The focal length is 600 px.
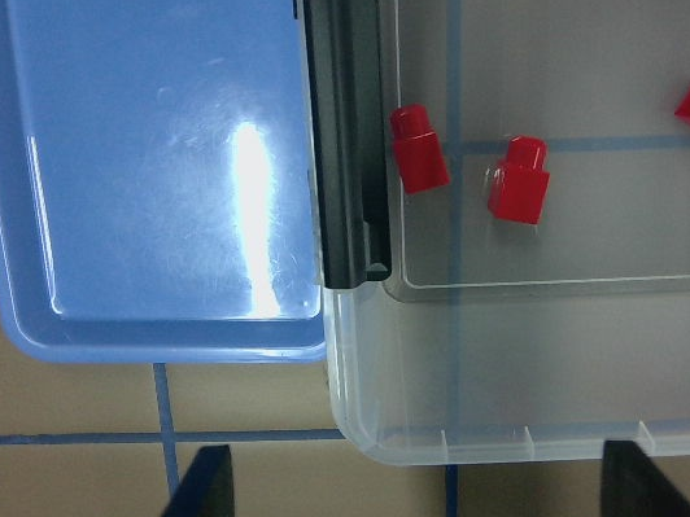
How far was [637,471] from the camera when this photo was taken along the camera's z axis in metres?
0.13

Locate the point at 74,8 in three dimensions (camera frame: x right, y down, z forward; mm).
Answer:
(-188, -174, 419)

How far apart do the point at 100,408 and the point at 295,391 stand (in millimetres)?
164

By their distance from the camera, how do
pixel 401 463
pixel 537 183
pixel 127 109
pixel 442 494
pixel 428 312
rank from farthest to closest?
pixel 442 494, pixel 428 312, pixel 127 109, pixel 537 183, pixel 401 463

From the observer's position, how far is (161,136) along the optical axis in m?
0.44

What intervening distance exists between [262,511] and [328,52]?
425mm

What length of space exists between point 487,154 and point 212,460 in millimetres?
350

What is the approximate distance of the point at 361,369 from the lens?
305 mm

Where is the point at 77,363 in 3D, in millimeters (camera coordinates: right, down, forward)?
(-206, 81, 473)

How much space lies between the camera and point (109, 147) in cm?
44.7

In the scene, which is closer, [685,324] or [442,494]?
[685,324]

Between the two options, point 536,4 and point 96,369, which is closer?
point 536,4

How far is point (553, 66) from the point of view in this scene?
41.7cm

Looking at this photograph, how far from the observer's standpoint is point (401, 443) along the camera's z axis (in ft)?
1.04

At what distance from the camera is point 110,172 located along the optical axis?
0.45 m

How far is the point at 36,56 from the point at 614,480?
450 millimetres

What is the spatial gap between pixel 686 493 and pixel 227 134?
0.49m

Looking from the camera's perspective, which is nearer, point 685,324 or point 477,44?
point 477,44

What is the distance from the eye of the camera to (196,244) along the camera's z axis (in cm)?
46.6

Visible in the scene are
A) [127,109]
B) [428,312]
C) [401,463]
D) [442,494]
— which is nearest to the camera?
[401,463]

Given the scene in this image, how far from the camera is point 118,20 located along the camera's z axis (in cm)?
42.0

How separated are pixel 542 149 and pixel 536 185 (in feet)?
0.09

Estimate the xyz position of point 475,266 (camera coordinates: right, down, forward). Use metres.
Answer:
(0.101, 0.006, 0.462)
